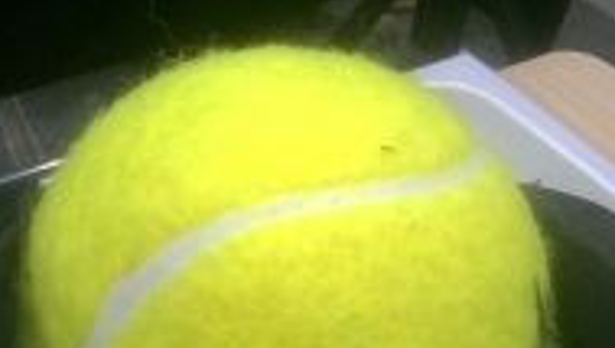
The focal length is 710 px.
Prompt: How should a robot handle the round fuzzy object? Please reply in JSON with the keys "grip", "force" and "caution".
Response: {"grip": "close evenly on opposite sides, around the middle", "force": "gentle to moderate", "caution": "it can roll away if nudged"}

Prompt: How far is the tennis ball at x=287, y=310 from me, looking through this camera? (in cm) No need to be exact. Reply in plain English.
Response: The camera is 7 cm from the tennis ball at x=287, y=310.

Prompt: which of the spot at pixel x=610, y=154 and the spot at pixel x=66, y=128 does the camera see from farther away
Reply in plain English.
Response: Probably the spot at pixel x=66, y=128.

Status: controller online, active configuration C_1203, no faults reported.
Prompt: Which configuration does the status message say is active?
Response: The active configuration is C_1203.

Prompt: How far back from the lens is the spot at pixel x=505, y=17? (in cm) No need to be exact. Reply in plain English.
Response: 140 cm, roughly.

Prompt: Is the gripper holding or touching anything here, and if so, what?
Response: Possibly the ball, but contact isn't clear

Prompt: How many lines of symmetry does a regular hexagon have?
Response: A regular hexagon has six lines of symmetry.

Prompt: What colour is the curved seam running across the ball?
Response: The curved seam is a whitish grey.

